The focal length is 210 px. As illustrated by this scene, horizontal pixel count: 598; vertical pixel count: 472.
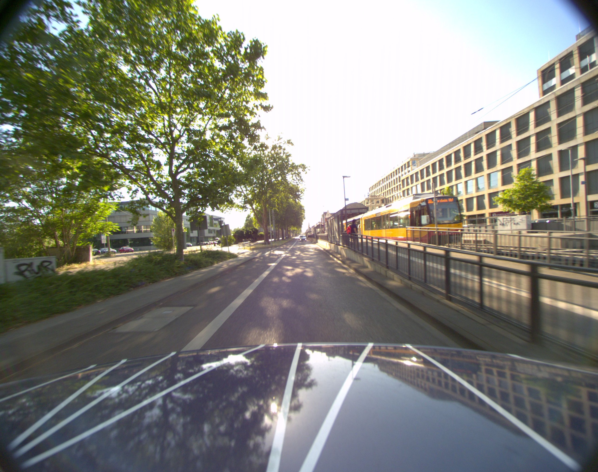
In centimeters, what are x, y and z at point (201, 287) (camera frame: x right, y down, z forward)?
(-335, 168, 712)

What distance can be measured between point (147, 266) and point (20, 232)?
13.6 m

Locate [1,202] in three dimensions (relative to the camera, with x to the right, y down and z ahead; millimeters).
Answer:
(-19998, -2430, 14080)

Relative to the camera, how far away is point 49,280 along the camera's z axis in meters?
5.94

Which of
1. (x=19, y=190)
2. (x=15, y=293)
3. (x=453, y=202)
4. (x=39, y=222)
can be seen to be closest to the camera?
(x=15, y=293)

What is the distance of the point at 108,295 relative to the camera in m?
5.95

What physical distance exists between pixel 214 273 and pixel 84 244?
1685cm

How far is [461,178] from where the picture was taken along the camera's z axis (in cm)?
4653

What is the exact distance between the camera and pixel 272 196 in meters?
30.6

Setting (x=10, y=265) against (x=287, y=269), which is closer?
(x=10, y=265)

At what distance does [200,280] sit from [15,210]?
19.7 meters

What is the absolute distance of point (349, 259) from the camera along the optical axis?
11402 millimetres

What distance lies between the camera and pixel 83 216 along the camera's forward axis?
15613 mm

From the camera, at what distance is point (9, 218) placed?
1370 cm

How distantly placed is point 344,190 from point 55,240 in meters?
23.0

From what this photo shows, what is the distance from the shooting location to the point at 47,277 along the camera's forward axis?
6442mm

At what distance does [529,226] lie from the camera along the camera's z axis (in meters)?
16.1

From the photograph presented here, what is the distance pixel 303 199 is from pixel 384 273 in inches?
1311

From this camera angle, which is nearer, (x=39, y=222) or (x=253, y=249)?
(x=39, y=222)

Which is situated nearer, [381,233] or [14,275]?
[14,275]

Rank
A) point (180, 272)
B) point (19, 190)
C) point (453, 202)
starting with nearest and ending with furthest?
point (180, 272) → point (453, 202) → point (19, 190)

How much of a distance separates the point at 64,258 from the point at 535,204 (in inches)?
1892

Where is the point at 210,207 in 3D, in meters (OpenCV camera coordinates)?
(-5.66, -1.92, 13.27)
